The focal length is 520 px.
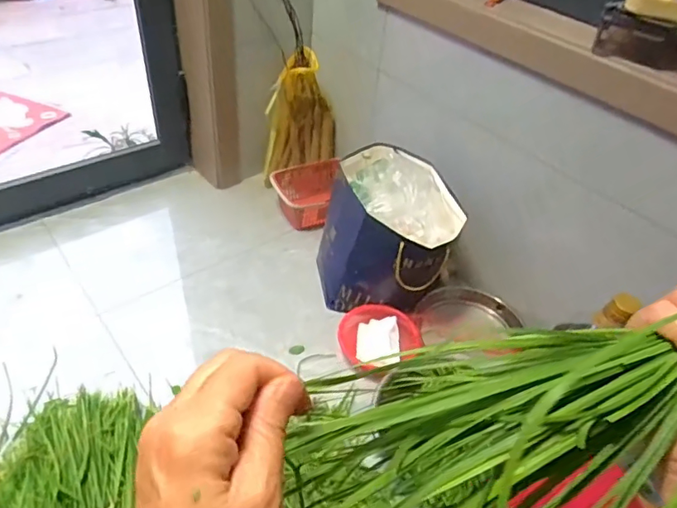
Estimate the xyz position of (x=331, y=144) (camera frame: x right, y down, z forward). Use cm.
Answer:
(-2.1, -32.0, 150.7)

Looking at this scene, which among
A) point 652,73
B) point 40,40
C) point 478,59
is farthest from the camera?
point 40,40

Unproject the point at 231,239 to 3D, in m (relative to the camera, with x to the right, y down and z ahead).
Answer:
(-0.293, -0.040, 1.413)

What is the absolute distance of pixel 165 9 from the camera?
1.291 metres

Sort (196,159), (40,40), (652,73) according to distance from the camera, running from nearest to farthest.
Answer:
1. (652,73)
2. (196,159)
3. (40,40)

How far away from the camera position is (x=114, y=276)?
4.169 feet

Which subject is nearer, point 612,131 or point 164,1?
point 612,131

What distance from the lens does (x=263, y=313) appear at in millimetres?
1207

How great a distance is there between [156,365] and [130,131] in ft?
2.895

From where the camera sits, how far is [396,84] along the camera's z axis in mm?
1250

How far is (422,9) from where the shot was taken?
3.672 ft

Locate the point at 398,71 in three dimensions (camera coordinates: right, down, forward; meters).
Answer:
(0.143, -0.434, 1.230)

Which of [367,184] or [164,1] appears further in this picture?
[164,1]

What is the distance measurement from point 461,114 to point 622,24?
37.2cm

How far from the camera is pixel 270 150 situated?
1.505 metres

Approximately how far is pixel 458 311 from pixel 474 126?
428 mm

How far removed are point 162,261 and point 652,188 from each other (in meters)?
1.103

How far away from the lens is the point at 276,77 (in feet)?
4.504

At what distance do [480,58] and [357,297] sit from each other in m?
0.574

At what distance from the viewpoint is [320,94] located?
1.457 m

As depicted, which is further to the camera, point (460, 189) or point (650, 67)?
point (460, 189)

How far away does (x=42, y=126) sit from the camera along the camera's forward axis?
173.2 centimetres

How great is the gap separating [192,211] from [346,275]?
0.577 metres
